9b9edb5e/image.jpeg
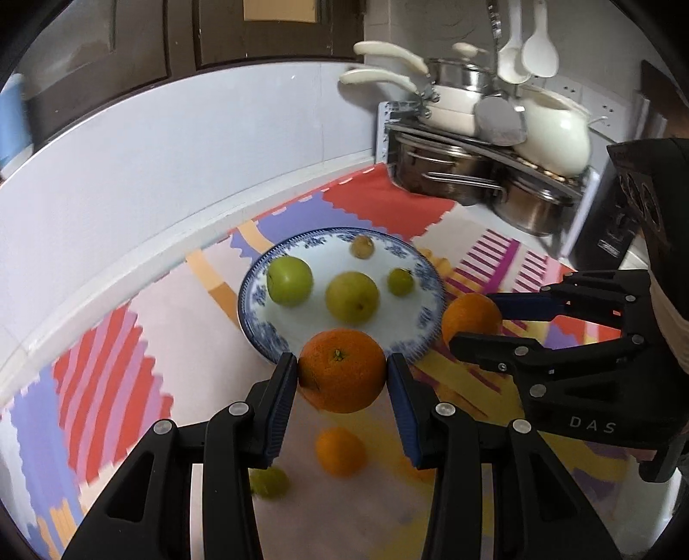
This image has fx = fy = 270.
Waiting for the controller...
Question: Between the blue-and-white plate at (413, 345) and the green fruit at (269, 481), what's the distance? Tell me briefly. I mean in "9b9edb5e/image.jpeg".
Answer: Somewhere around 6.4 in.

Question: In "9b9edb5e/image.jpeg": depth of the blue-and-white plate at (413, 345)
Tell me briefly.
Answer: The depth is 8.9 in.

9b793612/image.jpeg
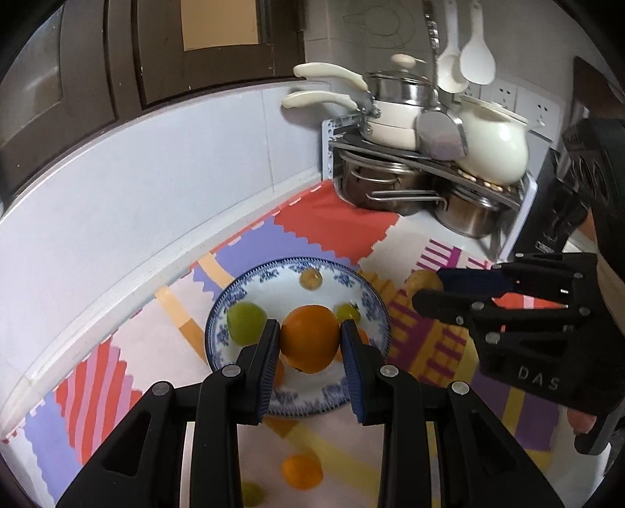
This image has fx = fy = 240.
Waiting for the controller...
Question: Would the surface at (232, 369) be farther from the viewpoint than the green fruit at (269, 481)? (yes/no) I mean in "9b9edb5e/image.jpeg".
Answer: yes

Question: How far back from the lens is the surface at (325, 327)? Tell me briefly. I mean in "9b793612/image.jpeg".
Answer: It's about 4.3 in away.

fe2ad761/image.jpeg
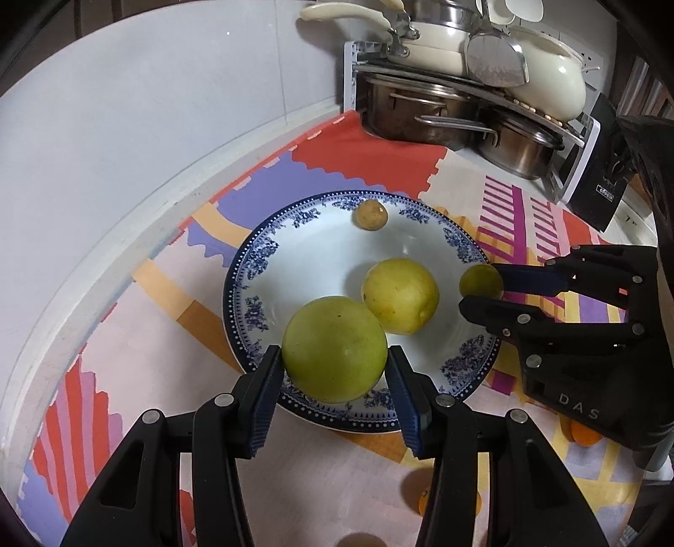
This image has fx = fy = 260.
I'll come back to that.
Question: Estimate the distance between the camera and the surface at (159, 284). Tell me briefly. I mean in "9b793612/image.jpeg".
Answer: Around 12.2 in.

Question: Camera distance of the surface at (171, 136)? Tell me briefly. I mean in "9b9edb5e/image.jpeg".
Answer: About 9.0 in from the camera.

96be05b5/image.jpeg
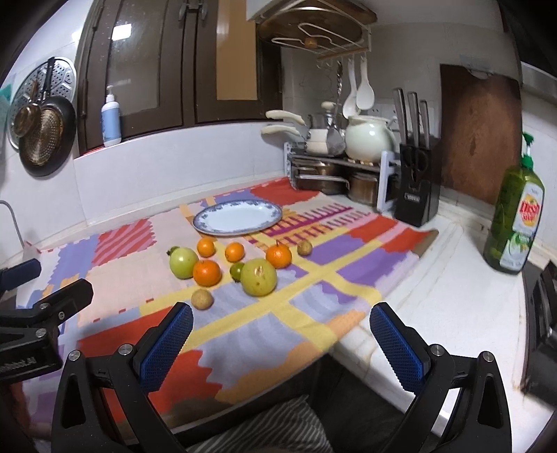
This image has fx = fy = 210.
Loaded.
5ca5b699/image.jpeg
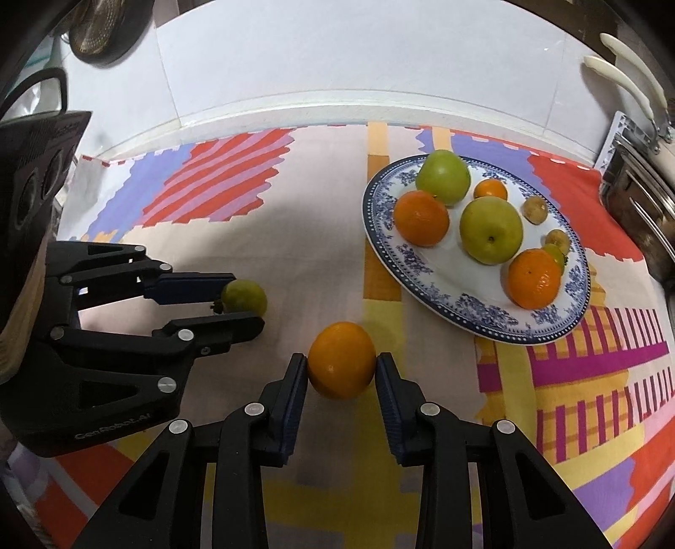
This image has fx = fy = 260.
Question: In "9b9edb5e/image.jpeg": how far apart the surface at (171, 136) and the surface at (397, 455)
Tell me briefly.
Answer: They're about 15.8 in apart.

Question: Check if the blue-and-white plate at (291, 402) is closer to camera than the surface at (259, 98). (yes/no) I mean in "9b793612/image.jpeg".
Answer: yes

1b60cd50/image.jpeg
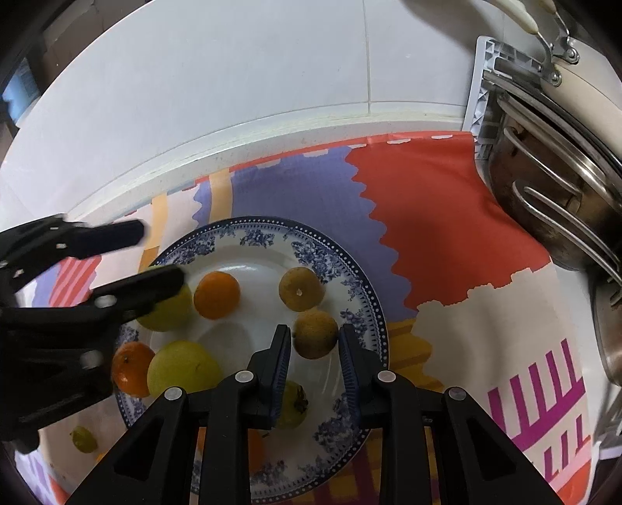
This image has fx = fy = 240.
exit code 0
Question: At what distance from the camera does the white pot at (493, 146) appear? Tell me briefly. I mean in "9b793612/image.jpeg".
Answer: I'd say 9.3 in.

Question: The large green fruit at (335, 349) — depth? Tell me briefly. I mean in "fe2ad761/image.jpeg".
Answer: That's 3.5 in.

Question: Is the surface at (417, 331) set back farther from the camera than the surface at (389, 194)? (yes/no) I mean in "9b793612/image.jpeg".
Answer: no

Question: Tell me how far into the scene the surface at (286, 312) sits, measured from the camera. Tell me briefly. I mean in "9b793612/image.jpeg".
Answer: Close to 11.6 in.

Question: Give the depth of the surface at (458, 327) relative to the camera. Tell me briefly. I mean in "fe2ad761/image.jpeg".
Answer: The depth is 6.7 in.

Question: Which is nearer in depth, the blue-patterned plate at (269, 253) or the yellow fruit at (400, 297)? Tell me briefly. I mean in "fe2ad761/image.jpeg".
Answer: The yellow fruit, I think.

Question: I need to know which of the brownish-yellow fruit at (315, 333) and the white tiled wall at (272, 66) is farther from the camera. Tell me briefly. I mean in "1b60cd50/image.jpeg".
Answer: That's the white tiled wall.

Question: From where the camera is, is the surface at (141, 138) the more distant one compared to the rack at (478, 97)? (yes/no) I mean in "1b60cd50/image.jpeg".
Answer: yes

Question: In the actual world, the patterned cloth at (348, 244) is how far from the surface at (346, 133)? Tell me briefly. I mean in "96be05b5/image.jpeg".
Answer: It comes to 13.0 in.

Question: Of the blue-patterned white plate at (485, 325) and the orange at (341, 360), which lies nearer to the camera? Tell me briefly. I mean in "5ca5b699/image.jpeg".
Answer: It looks like the orange is nearer.

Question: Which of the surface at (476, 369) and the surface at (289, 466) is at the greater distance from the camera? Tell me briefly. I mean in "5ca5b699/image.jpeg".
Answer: I think the surface at (476, 369).

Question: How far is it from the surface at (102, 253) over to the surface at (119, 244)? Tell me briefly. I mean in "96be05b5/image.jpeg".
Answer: ~2.1 in

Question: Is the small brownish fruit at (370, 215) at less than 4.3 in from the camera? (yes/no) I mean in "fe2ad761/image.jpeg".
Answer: no

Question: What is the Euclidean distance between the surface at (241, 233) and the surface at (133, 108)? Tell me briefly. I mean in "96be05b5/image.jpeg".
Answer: It comes to 21.9 in.

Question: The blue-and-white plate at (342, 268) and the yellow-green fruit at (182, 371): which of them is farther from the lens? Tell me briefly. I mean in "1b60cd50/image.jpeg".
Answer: The more distant is the blue-and-white plate.

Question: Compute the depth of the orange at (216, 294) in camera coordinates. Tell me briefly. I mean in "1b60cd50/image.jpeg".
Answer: 5.6 in or so.

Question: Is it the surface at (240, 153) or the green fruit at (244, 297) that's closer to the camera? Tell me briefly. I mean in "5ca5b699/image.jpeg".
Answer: The green fruit at (244, 297), by the look of it.

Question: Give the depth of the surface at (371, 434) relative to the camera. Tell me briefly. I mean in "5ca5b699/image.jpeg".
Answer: About 4.7 in from the camera.

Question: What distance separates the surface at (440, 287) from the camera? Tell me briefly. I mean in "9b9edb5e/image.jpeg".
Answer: That's 10.8 in.

